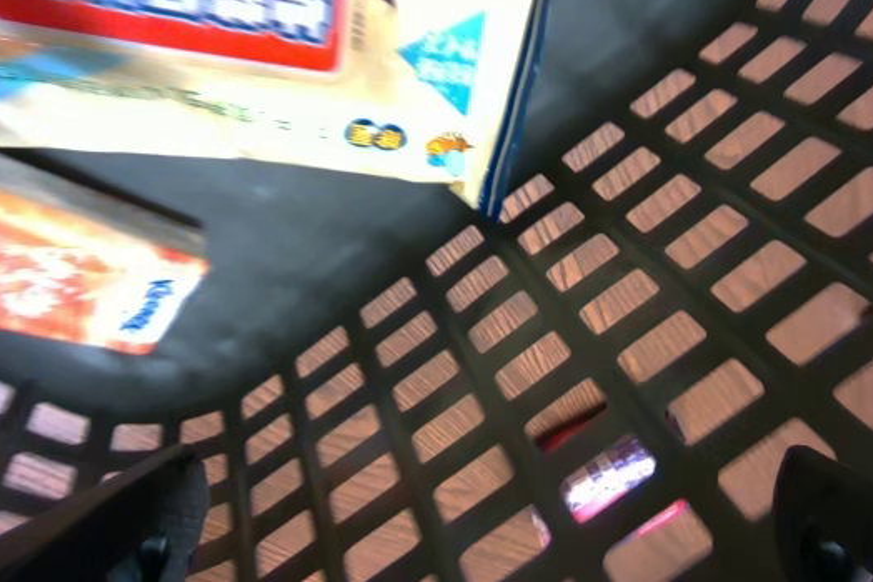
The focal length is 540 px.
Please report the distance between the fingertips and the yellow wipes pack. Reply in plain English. 11.8 centimeters.
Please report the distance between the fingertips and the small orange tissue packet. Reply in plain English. 15.2 centimeters.
